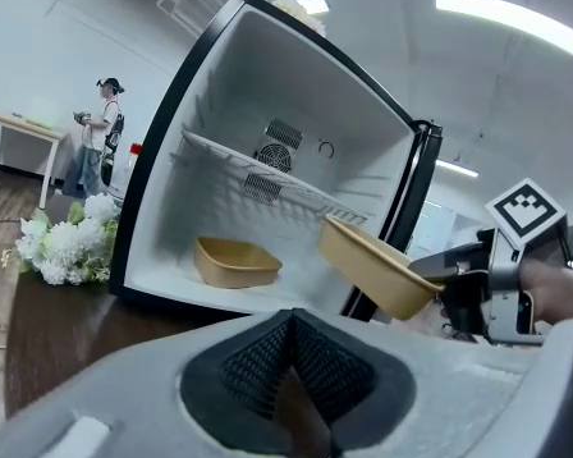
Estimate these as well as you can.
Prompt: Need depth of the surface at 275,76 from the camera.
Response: about 12.2 inches

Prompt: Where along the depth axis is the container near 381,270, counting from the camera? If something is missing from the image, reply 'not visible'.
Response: about 7.3 inches

